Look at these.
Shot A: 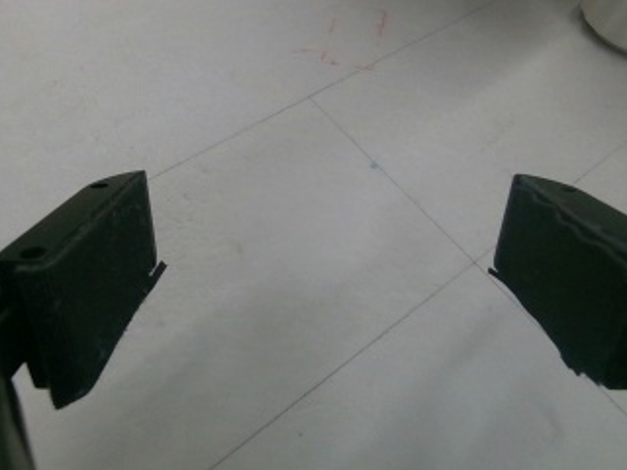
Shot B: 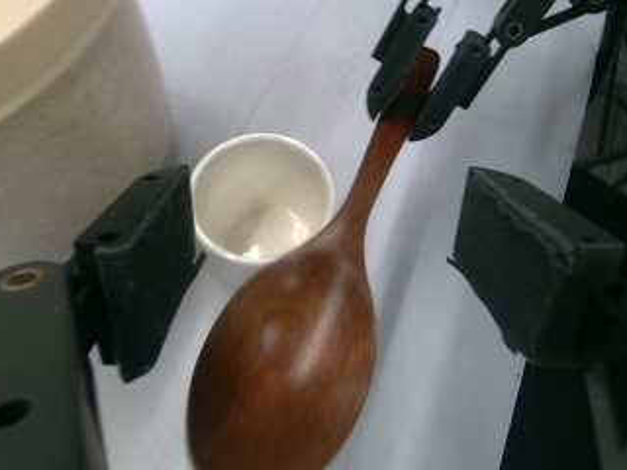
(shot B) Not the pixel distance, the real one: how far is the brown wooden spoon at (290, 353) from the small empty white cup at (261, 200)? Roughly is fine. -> Straight line: 151 mm.
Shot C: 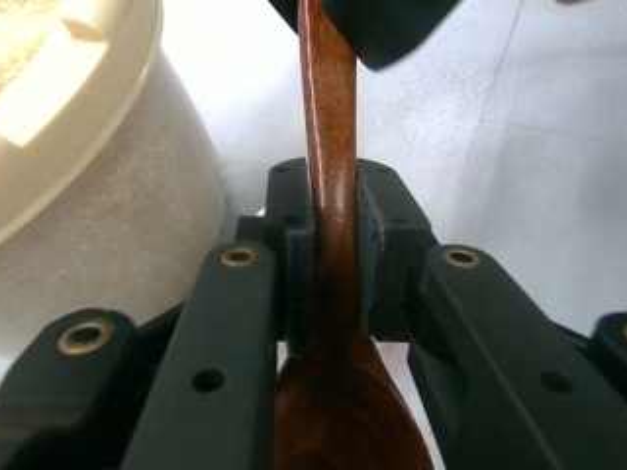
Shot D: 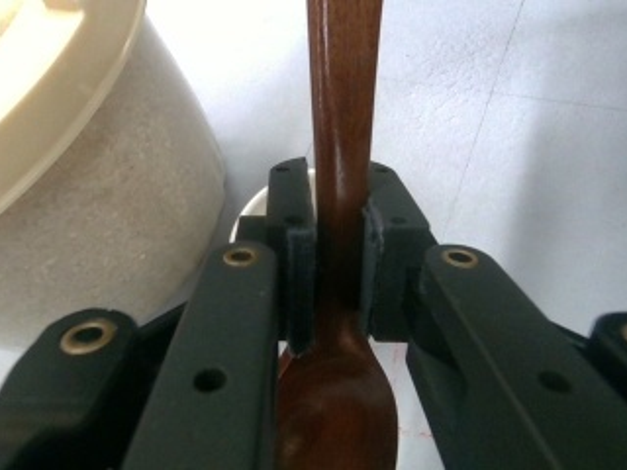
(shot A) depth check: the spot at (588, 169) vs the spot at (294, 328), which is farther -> The spot at (588, 169), by depth.
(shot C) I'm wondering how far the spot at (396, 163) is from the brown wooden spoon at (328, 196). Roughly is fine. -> It's about 176 mm.
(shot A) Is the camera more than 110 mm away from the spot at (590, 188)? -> Yes
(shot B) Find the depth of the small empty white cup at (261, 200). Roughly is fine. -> The camera is 237 mm from the small empty white cup at (261, 200).
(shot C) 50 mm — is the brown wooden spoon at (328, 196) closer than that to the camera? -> No
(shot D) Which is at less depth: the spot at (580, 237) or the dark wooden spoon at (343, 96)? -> The dark wooden spoon at (343, 96) is nearer the lens.
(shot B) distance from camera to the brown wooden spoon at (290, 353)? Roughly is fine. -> Maybe 94 mm.
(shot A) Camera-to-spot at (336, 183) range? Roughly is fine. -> I'd say 157 mm.
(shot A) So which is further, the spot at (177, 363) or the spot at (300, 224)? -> The spot at (300, 224) is farther.
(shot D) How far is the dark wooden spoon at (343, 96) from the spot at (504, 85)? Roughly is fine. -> approx 203 mm
